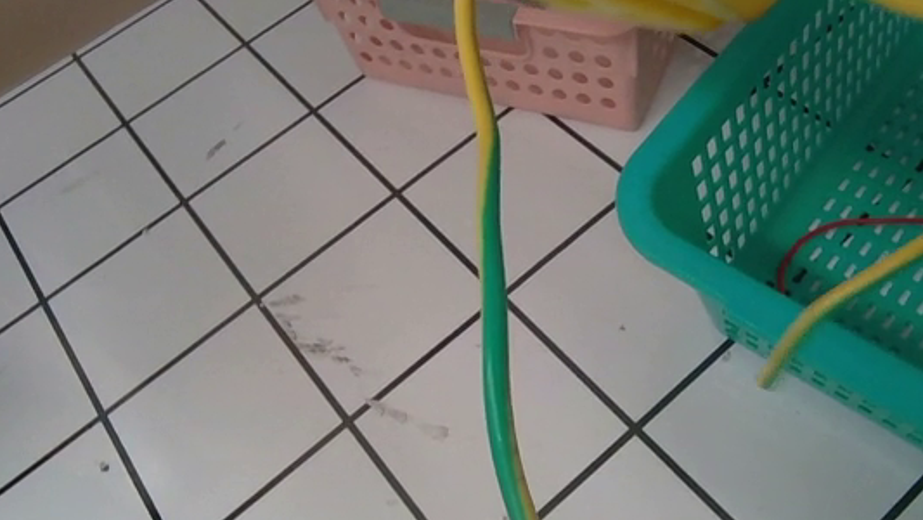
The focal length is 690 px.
Question: Before I do anything, I need to know how wide one of the white tiles is. Answer in millimetres.
Answer: 94

Question: The pink basket at 501,47 and the teal basket at 847,357: distance, in millimetres?
Answer: 250

Question: Is the teal basket at 847,357 or is the pink basket at 501,47 the farther one from the camera?
Answer: pink basket

